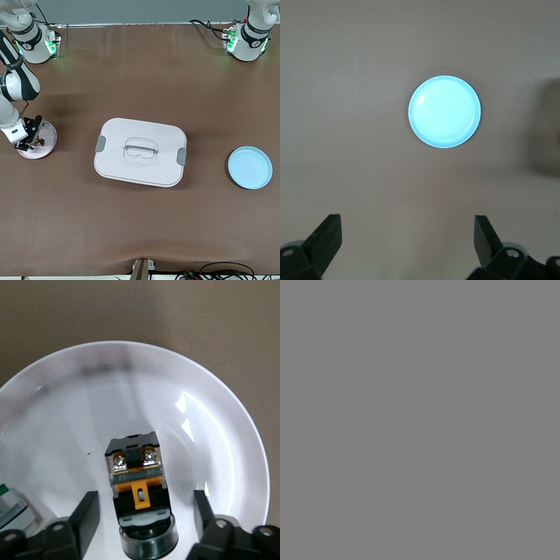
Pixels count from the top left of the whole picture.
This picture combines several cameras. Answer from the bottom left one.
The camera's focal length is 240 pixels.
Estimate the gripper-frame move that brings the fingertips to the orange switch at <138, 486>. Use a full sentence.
The fingertips will meet the orange switch at <138, 486> after a gripper-frame move of 0.1 cm left, 2.6 cm up and 3.7 cm back.

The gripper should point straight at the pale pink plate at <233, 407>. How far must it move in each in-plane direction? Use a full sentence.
Aiming the tool tip at the pale pink plate at <233, 407> without moving forward requires 5.5 cm right and 6.6 cm up.

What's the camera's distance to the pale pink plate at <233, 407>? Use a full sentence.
In camera coordinates, the pale pink plate at <233, 407> has a depth of 14.4 cm.

